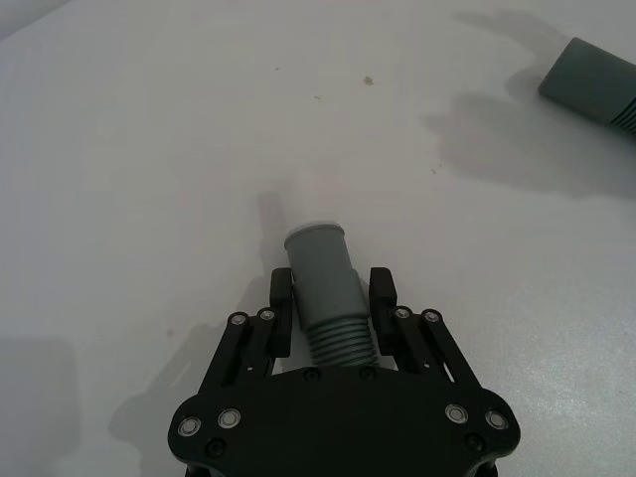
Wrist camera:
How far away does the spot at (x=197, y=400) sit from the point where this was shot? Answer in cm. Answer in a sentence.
I'd say 10.0 cm.
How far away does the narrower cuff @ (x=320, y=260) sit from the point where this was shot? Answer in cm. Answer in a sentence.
I'd say 15.2 cm.
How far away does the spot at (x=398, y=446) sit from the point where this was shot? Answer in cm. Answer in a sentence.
I'd say 8.9 cm.
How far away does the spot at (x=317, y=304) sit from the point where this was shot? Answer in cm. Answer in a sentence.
I'd say 15.1 cm.
